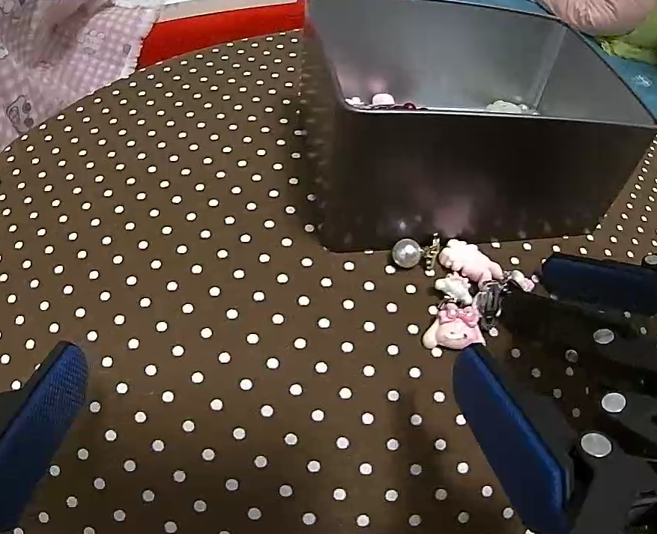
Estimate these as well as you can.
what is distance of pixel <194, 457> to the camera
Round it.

Pixel <194, 457> sits 13 centimetres from the camera.

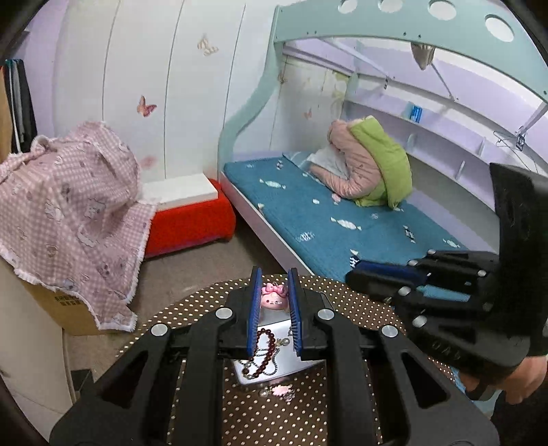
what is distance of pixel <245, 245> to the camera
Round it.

Pixel <245, 245> sits 143 centimetres from the camera.

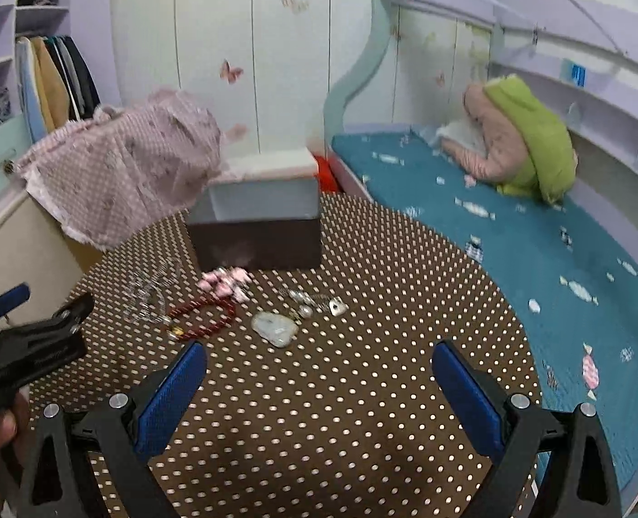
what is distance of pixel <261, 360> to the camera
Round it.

Pixel <261, 360> sits 22 centimetres from the camera.

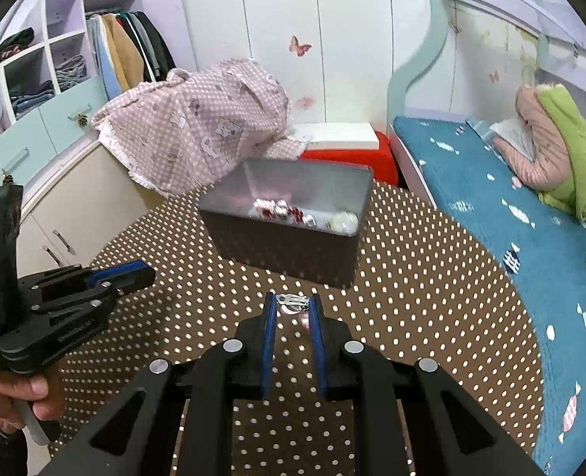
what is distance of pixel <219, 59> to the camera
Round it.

Pixel <219, 59> sits 109 centimetres from the camera.

